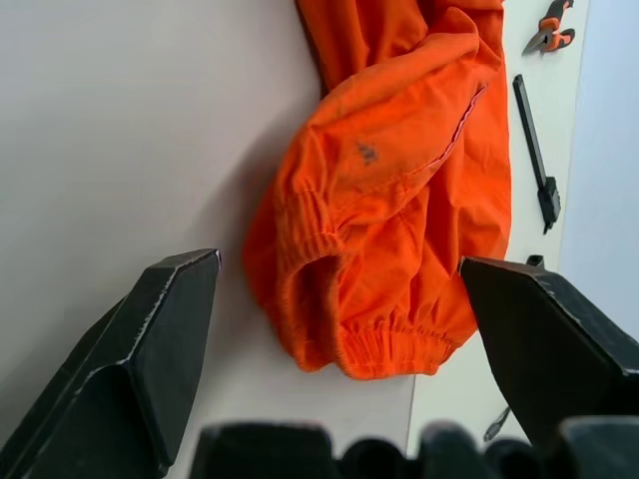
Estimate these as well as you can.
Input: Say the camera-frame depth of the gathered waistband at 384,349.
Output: 20.4 cm or so.
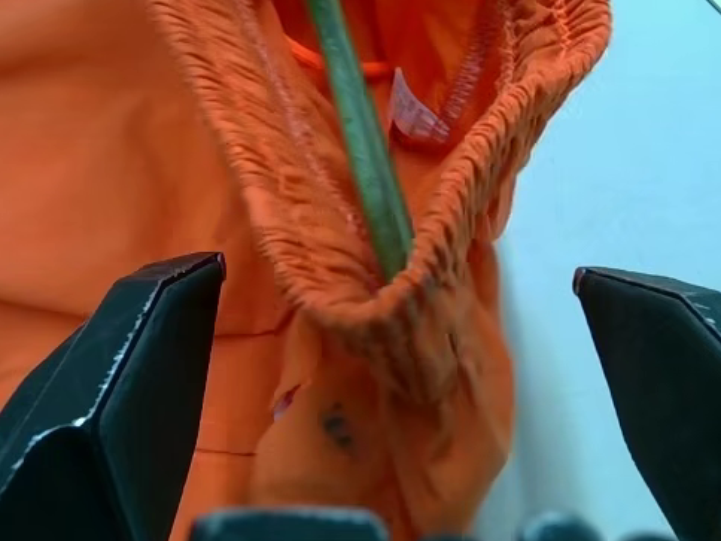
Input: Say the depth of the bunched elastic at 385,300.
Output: 7.6 cm or so.
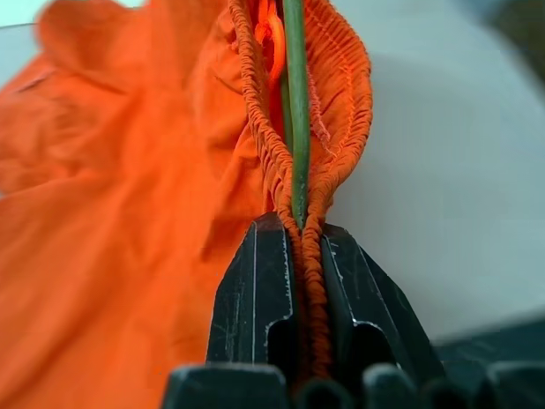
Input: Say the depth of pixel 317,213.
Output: 8.0 cm or so.
